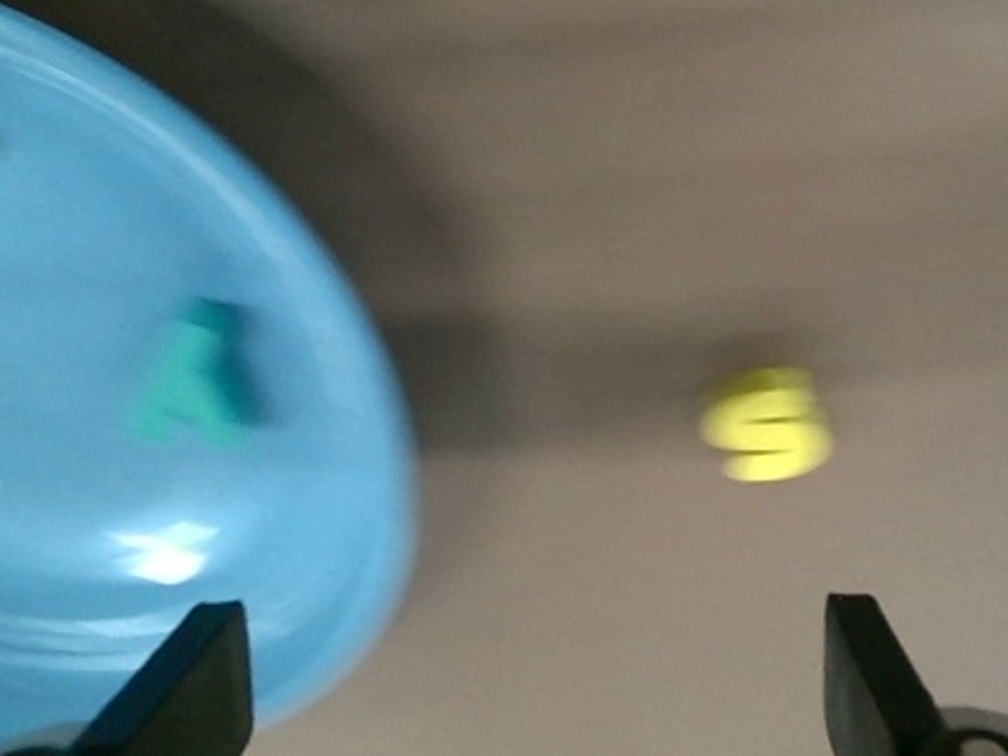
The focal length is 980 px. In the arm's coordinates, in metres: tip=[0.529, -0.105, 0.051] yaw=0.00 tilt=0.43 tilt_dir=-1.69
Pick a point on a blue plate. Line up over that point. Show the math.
Blue plate: pixel (16, 463)
Going straight down, the gripper lands at: (569, 397)
Gap right in the image ≈ -0.129 m
Gap up in the image ≈ -0.017 m
Image right, in the arm's axes = (cos(yaw), sin(yaw)) = (cos(0.00), sin(0.00)) = (1.000, 0.000)
Image up, in the arm's axes = (-sin(yaw), cos(yaw)) = (0.000, 1.000)
Move = gap right * image right + gap up * image up = -0.129 * (1.000, 0.000) + (-0.017) * (0.000, 1.000) = (-0.129, -0.017) m
Goal = tip + move = (0.529, -0.105) + (-0.129, -0.017) = (0.400, -0.122) m
Distance to move = sqrt((-0.129)^2 + (-0.017)^2) = 0.130 m
Lined up already (within 0.02 m)? 0.130 >= 0.02, so no
